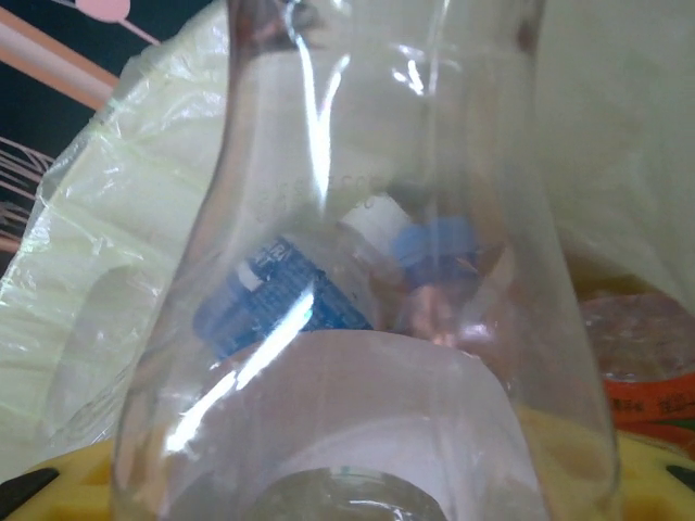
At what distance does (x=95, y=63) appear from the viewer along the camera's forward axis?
27.7 cm

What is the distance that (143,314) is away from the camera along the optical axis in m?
0.180

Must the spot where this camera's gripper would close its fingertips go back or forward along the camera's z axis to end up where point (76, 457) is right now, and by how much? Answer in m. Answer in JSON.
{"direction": "back", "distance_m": 0.026}

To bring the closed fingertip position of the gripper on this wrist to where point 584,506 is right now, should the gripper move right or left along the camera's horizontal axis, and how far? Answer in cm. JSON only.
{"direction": "right", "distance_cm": 2.8}

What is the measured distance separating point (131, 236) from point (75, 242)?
19mm

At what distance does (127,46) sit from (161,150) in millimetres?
176

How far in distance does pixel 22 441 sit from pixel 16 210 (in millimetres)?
393

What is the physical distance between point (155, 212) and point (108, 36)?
0.560 feet

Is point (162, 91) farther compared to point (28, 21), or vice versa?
point (28, 21)

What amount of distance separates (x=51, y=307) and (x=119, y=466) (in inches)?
4.67

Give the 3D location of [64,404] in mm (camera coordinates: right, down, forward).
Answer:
(-110, 54, 165)

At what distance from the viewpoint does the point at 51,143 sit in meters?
0.352

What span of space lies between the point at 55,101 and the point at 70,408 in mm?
247

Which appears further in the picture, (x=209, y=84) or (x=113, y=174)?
(x=113, y=174)

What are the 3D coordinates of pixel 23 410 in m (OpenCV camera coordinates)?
(-0.120, 0.054, 0.158)

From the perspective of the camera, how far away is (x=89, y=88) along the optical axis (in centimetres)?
29.7

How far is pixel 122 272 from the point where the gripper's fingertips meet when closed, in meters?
0.123

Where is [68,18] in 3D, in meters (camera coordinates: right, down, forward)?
(-0.161, -0.143, 0.246)

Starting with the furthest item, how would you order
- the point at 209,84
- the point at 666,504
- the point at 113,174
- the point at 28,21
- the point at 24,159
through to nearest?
the point at 24,159, the point at 28,21, the point at 113,174, the point at 209,84, the point at 666,504

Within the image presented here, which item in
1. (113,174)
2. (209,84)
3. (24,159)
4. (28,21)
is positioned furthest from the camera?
(24,159)

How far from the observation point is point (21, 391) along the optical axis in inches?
6.20

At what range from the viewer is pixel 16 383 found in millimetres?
157

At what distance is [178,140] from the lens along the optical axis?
0.141 m

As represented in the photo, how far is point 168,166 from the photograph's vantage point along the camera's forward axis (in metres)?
0.149

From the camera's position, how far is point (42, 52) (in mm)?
267

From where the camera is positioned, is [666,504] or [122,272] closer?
[666,504]

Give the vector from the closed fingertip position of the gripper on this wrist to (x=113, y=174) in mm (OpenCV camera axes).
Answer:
(-81, -65, 50)
